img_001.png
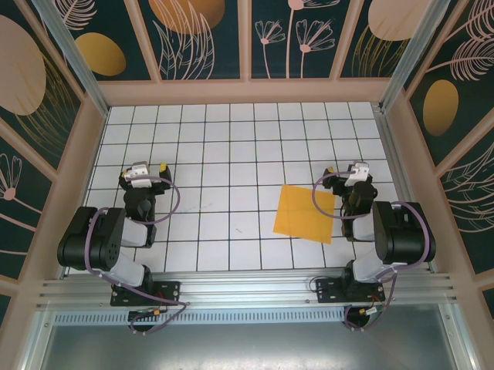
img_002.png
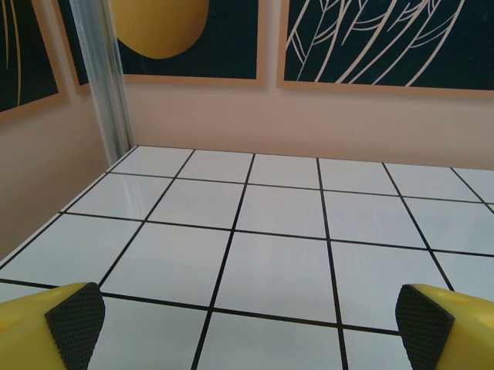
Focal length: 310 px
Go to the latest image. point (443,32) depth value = 39.2 centimeters.
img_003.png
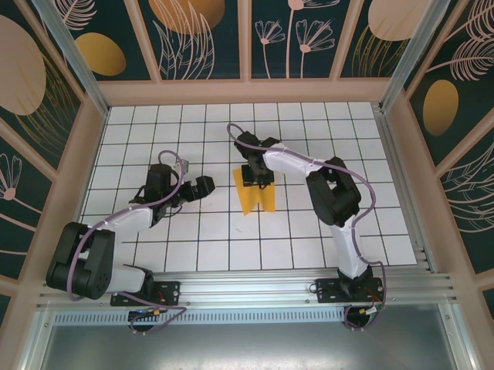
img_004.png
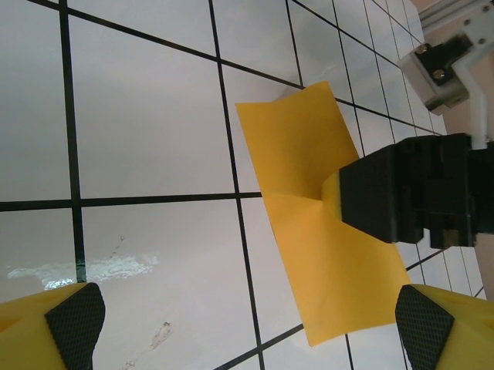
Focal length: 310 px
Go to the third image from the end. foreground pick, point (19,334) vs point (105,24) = Point (19,334).
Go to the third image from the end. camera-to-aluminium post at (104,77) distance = 45.9 centimeters.
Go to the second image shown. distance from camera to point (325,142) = 48.7 centimeters.
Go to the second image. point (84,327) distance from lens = 8.5 centimeters.
